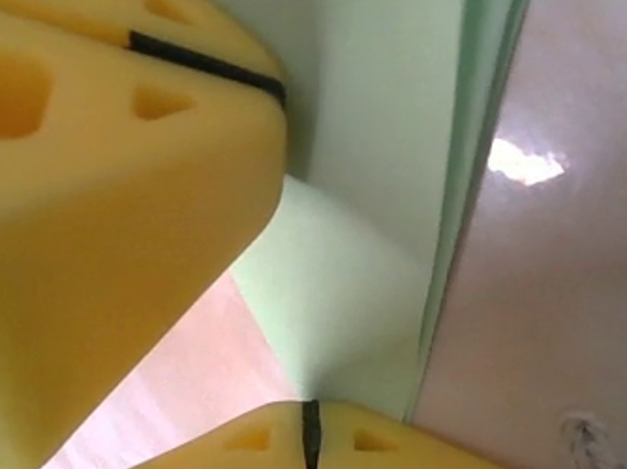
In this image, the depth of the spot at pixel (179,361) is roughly 12 cm.
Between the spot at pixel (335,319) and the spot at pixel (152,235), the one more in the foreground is the spot at pixel (152,235).
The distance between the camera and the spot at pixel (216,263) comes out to 7 cm.
